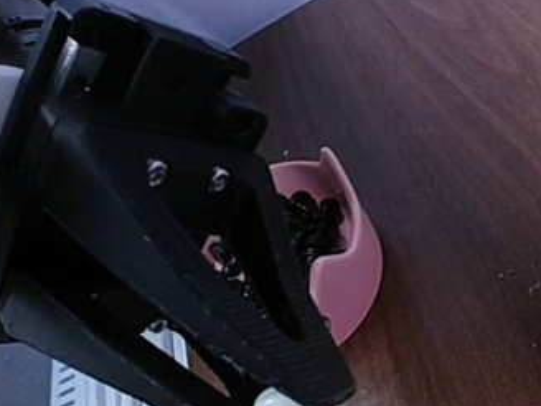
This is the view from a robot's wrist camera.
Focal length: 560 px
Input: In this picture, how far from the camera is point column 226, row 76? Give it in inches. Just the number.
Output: 6.0
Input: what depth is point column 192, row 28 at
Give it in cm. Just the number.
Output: 60.9
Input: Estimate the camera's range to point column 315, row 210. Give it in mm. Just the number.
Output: 342
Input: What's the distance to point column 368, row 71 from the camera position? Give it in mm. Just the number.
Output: 429
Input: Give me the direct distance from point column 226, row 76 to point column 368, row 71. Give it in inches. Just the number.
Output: 11.8
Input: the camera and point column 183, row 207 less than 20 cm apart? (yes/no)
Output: Yes.
